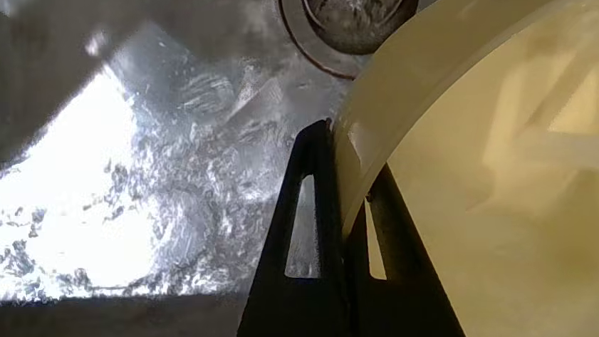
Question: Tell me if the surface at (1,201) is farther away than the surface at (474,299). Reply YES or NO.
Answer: YES.

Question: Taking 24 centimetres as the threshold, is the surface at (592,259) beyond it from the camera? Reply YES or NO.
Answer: NO.

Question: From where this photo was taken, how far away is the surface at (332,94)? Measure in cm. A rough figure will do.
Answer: 32 centimetres.

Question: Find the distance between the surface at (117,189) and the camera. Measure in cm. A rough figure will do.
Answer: 30 centimetres.

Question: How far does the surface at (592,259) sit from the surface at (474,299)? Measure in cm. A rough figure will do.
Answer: 4 centimetres.

